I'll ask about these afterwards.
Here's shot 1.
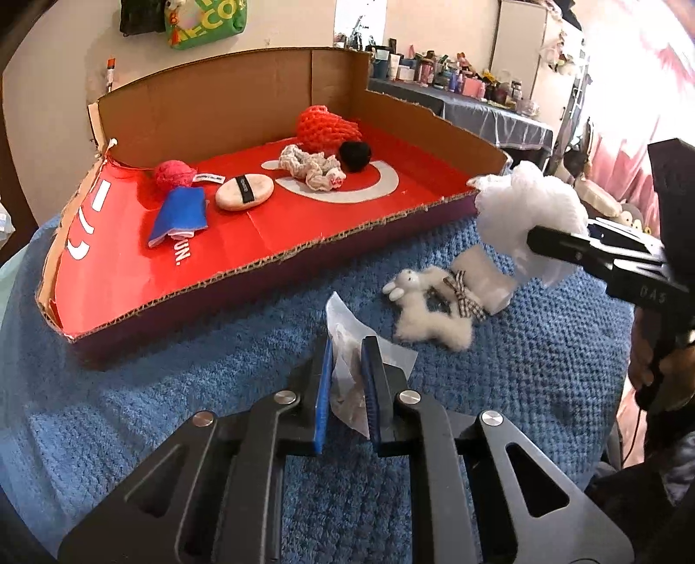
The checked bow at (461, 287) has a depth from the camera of 163 mm.
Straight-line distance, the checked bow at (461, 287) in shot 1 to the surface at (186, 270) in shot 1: 186 mm.
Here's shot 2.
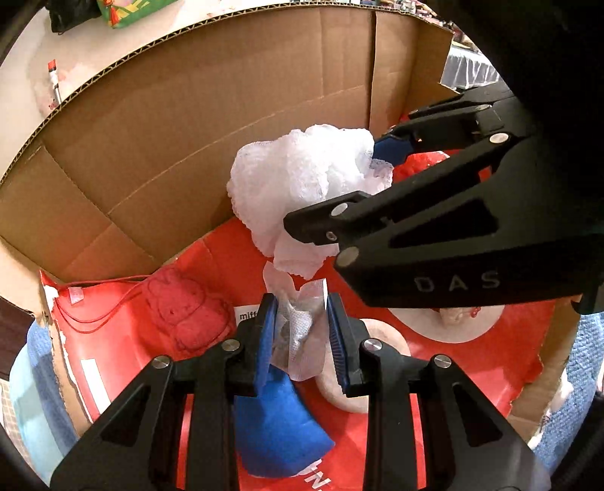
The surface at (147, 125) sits 87 mm from the camera.
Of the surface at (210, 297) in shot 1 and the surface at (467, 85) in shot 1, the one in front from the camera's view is the surface at (210, 297) in shot 1.
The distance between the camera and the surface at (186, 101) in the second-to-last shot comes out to 226 mm.
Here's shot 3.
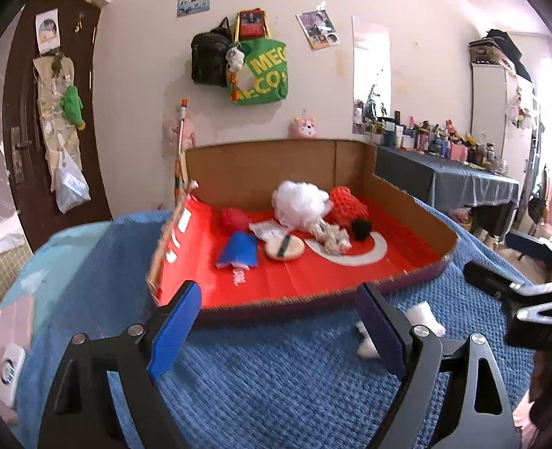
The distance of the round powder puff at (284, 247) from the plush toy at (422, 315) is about 195 mm.
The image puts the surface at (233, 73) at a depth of 931 mm.
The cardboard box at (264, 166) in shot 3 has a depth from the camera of 397 mm.
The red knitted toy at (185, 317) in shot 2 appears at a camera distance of 112 mm.
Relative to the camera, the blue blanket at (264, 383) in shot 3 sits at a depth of 153 mm.
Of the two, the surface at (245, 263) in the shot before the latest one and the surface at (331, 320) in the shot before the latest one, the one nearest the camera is the surface at (331, 320) in the shot before the latest one.
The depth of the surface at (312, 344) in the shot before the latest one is 110 mm.
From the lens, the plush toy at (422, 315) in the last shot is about 185 mm away.
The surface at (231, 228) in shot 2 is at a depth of 171 mm.
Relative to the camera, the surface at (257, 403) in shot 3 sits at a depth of 136 mm.
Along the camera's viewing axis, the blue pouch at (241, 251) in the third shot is 295 mm out.
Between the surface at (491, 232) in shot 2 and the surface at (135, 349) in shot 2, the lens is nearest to the surface at (491, 232) in shot 2.
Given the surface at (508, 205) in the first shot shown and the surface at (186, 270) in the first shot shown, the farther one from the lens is the surface at (186, 270) in the first shot shown.
